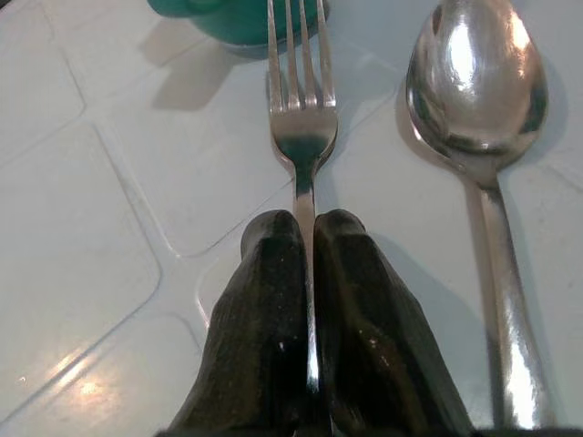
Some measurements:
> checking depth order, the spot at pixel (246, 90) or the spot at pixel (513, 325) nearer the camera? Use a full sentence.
Of the two, the spot at pixel (246, 90) and the spot at pixel (513, 325), the one nearest the camera is the spot at pixel (513, 325).
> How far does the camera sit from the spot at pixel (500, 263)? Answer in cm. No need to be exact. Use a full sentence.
Along the camera's viewing axis, the spot at pixel (500, 263) is 9 cm out.
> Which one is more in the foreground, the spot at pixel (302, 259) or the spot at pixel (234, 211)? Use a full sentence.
The spot at pixel (302, 259) and the spot at pixel (234, 211) differ in depth, and the closer of them is the spot at pixel (302, 259).
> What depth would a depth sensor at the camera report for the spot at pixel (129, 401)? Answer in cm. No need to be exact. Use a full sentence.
Measured from the camera, the spot at pixel (129, 401) is 10 cm away.
